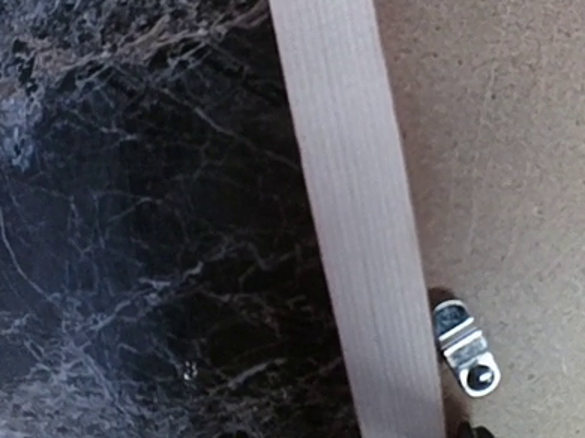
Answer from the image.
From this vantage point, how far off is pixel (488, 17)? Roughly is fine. approximately 9 cm
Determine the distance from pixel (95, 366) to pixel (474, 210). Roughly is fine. approximately 9 cm
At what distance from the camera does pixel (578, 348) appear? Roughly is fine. approximately 10 cm
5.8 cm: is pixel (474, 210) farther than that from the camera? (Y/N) Y
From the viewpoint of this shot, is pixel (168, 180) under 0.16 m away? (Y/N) Y
